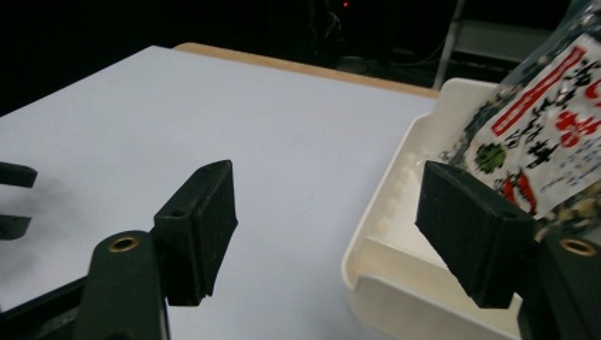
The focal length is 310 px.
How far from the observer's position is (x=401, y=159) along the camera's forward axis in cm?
30.6

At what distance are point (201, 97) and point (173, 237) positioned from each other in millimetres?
458

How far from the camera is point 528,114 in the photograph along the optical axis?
0.230 meters

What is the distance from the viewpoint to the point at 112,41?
43.42 inches

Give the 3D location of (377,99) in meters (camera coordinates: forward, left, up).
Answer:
(0.449, -0.113, 0.102)

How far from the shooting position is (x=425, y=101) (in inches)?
17.26

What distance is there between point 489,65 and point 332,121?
5.764 feet

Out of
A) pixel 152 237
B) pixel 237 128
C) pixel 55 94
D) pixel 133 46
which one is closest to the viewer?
pixel 152 237

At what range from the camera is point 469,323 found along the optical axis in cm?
15.8

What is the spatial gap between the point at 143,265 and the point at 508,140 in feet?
0.876

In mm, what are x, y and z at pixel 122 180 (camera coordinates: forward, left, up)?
(361, 209, -13)

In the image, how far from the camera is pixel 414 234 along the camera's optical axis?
28.0 cm

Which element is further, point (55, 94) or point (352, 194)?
point (55, 94)

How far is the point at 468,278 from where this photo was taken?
0.078 m

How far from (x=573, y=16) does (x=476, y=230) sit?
0.263 m

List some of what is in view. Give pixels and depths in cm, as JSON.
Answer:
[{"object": "bag", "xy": [545, 142], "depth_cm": 20.9}]

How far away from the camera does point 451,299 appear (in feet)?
0.653

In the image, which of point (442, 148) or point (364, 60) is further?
point (364, 60)
